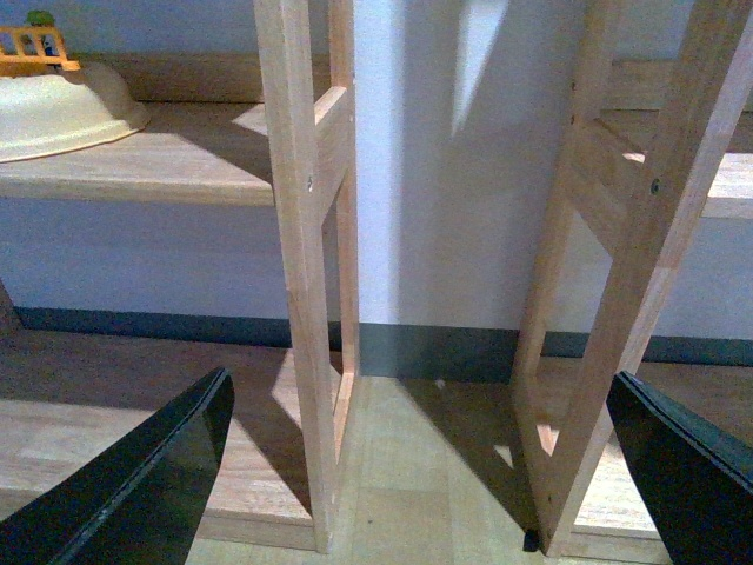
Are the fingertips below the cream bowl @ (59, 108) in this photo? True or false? True.
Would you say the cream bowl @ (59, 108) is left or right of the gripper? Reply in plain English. To grasp the cream bowl @ (59, 108), the jaws have to slide left.
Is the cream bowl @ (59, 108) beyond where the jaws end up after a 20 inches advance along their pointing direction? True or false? False
